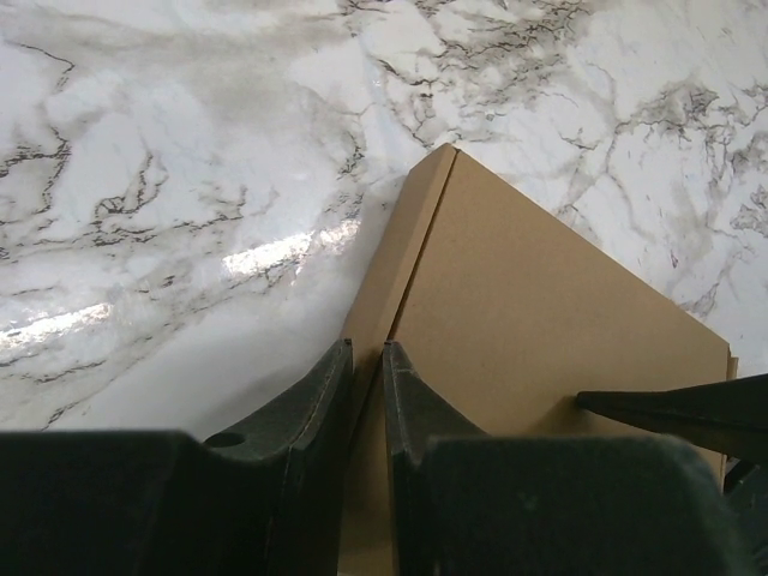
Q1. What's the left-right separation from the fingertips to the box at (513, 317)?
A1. right: 0.054 m

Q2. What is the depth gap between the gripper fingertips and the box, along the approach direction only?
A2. roughly 0.027 m

